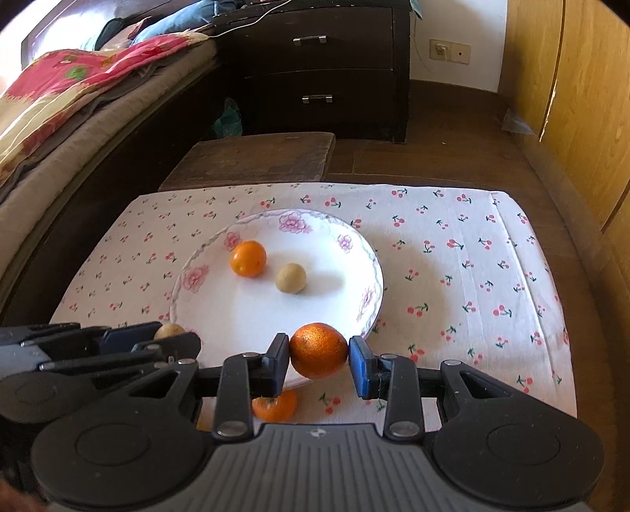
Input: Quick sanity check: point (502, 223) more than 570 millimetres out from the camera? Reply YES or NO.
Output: NO
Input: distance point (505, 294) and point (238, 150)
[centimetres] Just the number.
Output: 44.7
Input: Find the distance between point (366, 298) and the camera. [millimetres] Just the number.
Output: 232
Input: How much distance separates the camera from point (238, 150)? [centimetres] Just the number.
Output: 45.8
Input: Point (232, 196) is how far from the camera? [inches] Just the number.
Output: 14.8
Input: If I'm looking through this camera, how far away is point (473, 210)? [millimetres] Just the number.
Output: 307
